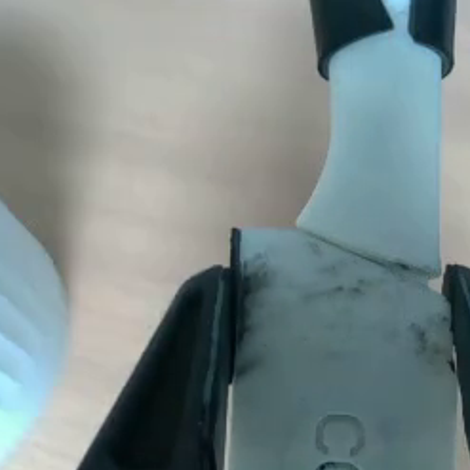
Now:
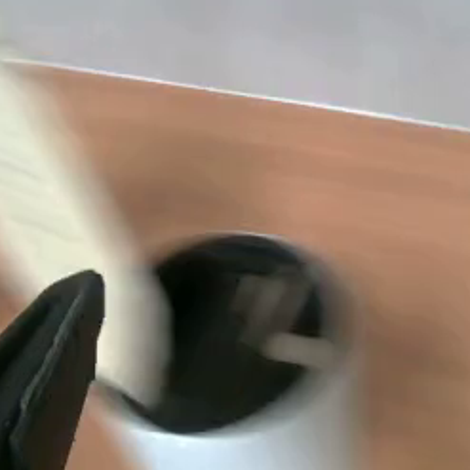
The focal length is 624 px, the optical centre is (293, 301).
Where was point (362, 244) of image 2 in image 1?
[83, 4]
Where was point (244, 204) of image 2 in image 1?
out of view
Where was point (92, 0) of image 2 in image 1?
out of view
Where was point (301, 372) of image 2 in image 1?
out of view
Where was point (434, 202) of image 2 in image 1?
out of view
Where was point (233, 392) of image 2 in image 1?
out of view
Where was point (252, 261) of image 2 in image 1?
out of view
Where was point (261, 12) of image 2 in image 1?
out of view
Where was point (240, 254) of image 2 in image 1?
out of view
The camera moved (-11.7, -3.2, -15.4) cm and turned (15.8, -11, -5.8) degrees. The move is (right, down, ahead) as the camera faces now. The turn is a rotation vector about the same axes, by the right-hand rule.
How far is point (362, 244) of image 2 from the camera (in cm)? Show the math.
Match in image 1: (83, 4)
Lens distortion: small
With the camera's turn undone = (83, 4) rotated by (-15.8, 11, 5.8) degrees = (241, 191)
Disparity in x = 241 - 362 = -121 px
Pixels from centre = 241 - 293 = -52 px
Depth = (focal length * move right - pixels from centre * move ahead) / disparity = (624 * (-11.7) - (-52) * (-15.4)) / (-121) = (-7300.8 - 800.8) / (-121) = -8101.6 / (-121) = 67.0 cm
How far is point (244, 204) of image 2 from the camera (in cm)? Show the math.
Match in image 1: out of view, so can't triangulate
Depth by eye: about 74.0 cm
